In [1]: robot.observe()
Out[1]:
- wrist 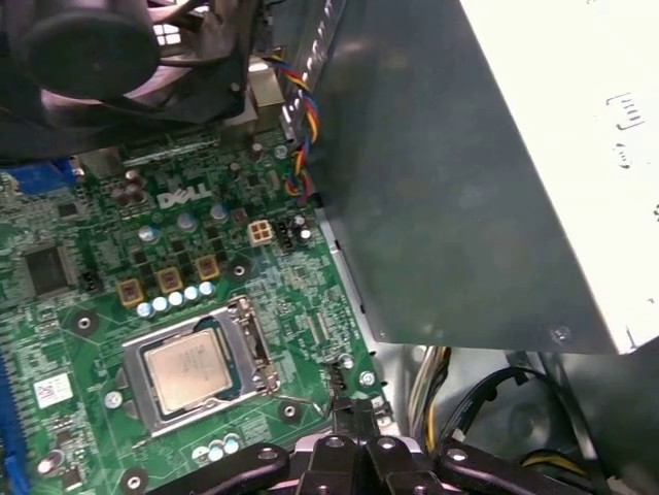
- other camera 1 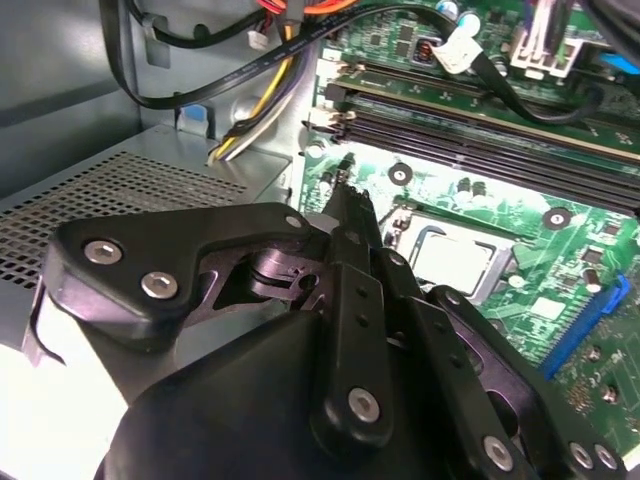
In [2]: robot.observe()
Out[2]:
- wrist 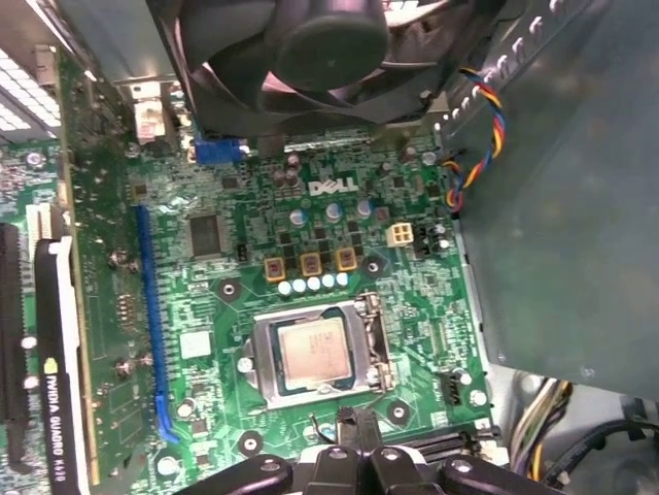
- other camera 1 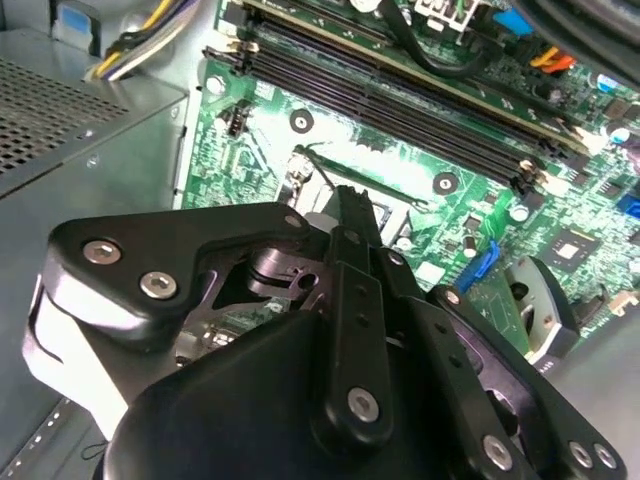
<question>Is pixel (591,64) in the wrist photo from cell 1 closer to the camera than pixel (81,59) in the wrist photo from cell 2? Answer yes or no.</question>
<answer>yes</answer>
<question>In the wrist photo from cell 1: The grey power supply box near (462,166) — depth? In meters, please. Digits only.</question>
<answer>0.115</answer>
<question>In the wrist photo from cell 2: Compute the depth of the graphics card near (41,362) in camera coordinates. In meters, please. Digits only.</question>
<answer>0.125</answer>
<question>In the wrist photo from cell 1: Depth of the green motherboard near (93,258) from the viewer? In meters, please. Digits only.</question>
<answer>0.194</answer>
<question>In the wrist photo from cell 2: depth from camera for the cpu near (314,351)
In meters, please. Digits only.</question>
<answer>0.200</answer>
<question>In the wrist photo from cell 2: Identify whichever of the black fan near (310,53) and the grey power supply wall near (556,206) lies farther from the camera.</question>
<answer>grey power supply wall</answer>
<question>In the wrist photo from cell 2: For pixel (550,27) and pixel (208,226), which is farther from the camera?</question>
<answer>pixel (208,226)</answer>
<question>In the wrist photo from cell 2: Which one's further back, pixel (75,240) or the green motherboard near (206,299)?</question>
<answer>green motherboard near (206,299)</answer>
